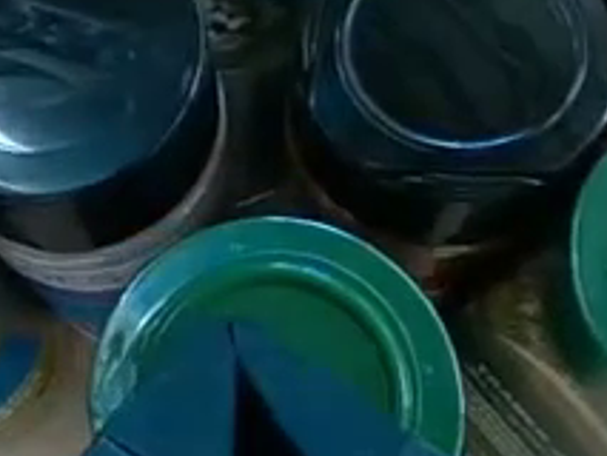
* **greater camera distance (the point at (354, 312), the point at (445, 246)):** point at (445, 246)
* **greater camera distance (the point at (286, 374), the point at (47, 272)):** point at (47, 272)
* **estimated depth of the point at (58, 260) (m):** 0.124
